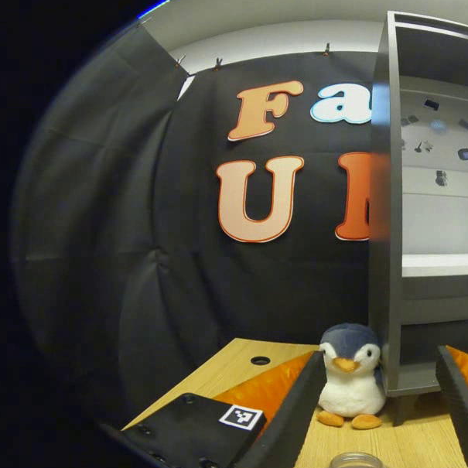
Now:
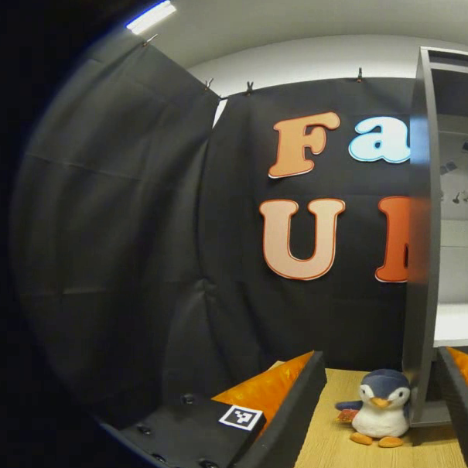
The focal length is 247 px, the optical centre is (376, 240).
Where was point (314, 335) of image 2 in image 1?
[271, 304]
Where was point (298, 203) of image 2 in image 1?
[256, 163]
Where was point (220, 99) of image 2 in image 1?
[189, 75]
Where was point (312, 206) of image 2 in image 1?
[270, 164]
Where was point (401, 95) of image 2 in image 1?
[364, 65]
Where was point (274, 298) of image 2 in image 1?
[229, 265]
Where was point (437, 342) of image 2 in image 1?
[406, 267]
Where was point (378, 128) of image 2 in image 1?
[341, 93]
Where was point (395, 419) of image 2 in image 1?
[367, 390]
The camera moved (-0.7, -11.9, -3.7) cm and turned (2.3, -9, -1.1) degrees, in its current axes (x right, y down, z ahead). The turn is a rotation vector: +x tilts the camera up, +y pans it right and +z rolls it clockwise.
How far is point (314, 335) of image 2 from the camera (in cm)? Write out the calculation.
In image 1: (271, 304)
Lens distortion: too large to triangulate
Depth by eye ~ 78.4 cm
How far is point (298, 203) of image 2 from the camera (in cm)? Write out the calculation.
In image 1: (256, 163)
Lens distortion: too large to triangulate
Depth by eye ~ 82.1 cm
